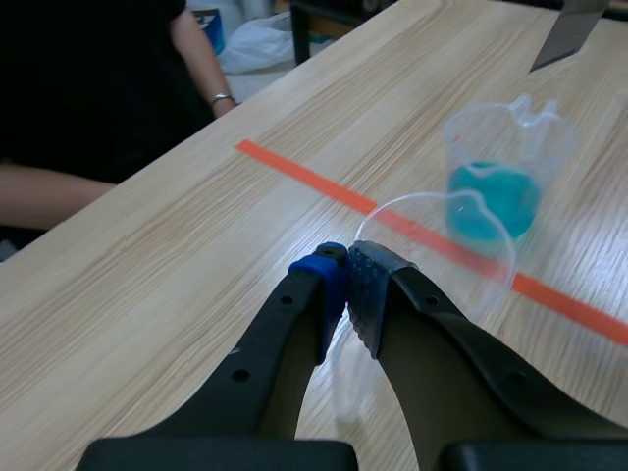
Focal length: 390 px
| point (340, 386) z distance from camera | 27 centimeters. |
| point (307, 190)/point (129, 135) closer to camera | Point (307, 190). |
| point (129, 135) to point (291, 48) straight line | 182 centimeters. |
